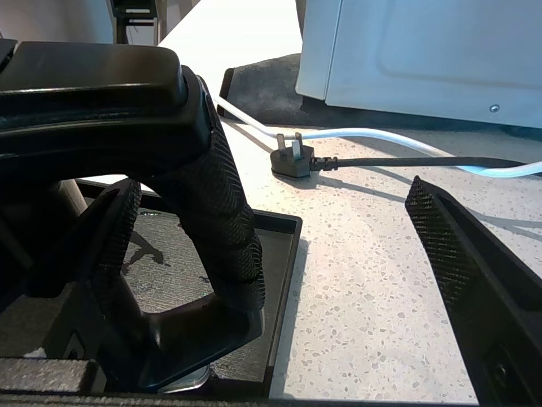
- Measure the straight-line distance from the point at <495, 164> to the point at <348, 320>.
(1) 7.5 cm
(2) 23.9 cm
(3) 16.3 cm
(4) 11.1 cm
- 3
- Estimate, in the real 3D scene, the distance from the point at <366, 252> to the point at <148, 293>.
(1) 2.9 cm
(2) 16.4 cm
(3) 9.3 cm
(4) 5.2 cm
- 2
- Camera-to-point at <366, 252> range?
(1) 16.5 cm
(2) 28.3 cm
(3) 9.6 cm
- 2
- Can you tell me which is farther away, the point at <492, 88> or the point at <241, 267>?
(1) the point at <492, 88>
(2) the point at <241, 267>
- 1
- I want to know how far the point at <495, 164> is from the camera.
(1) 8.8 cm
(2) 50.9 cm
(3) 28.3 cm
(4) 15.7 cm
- 3
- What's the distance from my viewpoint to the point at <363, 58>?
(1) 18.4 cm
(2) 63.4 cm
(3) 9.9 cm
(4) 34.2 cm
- 4
